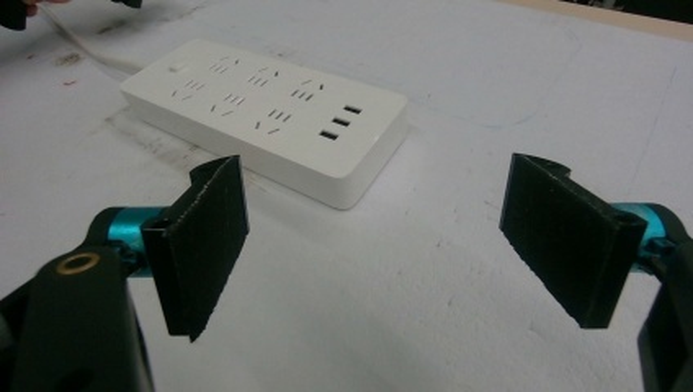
In this image, is the point at column 659, row 211 over 20 centimetres away from the camera? Answer: No
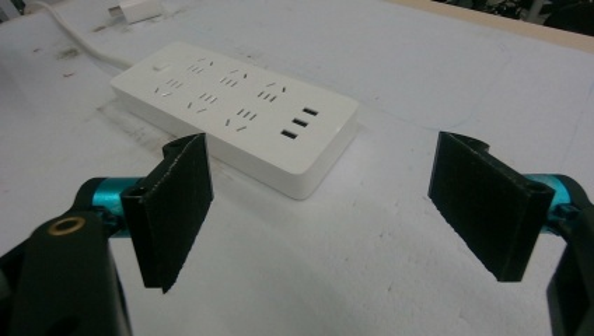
In this image, is the point at column 153, row 256 over 18 centimetres away from the camera? Answer: No
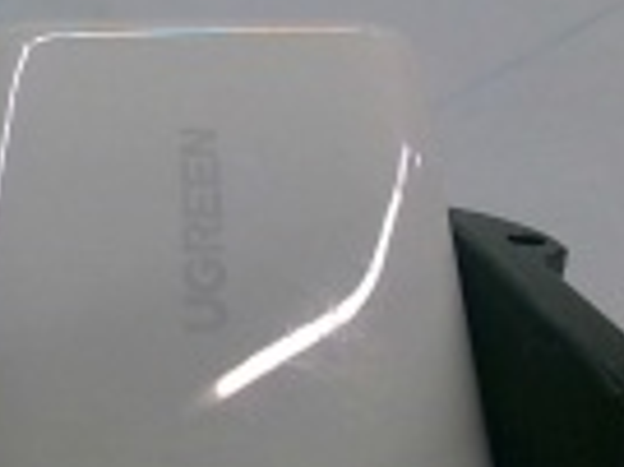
In this image, is the point at column 48, row 353 over 4 centimetres away from the camera? Answer: Yes
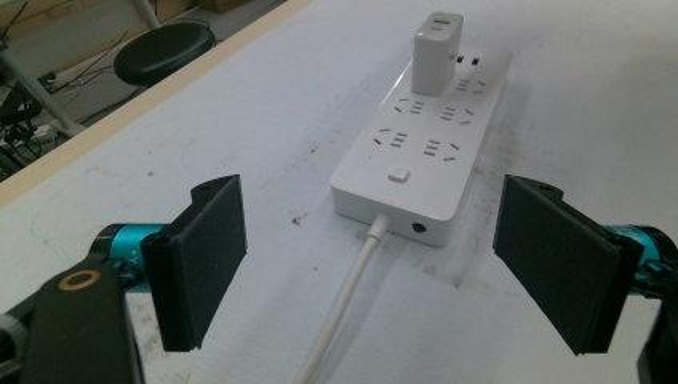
In this image, is the point at column 251, row 341 over 12 centimetres away from the camera? Answer: Yes
